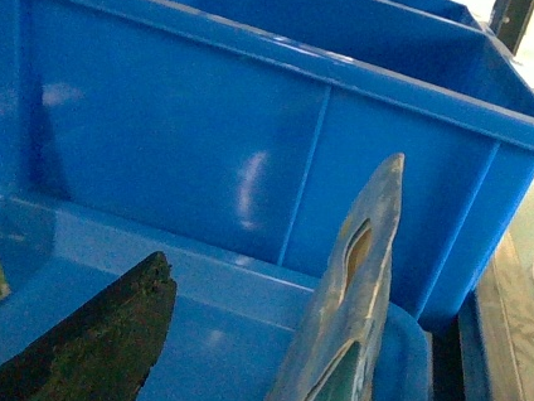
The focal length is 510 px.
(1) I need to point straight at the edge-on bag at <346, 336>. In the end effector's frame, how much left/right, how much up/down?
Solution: Left by 0.7 centimetres and down by 3.5 centimetres.
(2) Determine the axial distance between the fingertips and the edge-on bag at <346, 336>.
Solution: About 1.3 centimetres.
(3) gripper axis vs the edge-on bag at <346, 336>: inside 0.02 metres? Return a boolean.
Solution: false
